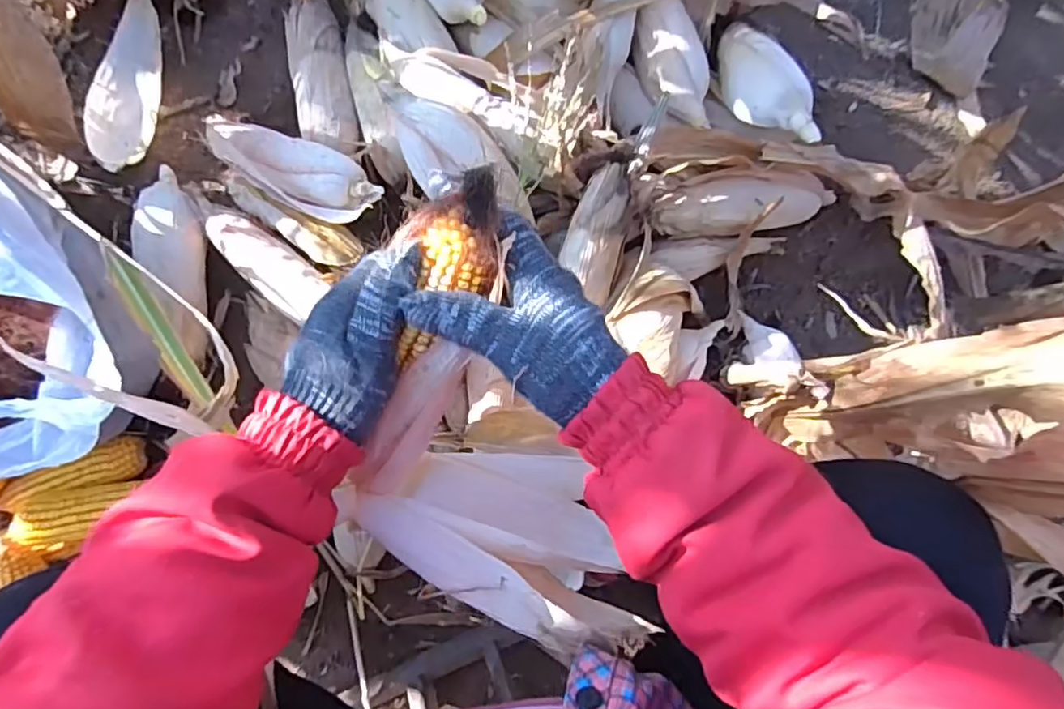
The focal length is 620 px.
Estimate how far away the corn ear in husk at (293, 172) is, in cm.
62.9
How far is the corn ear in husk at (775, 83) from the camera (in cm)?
67.5
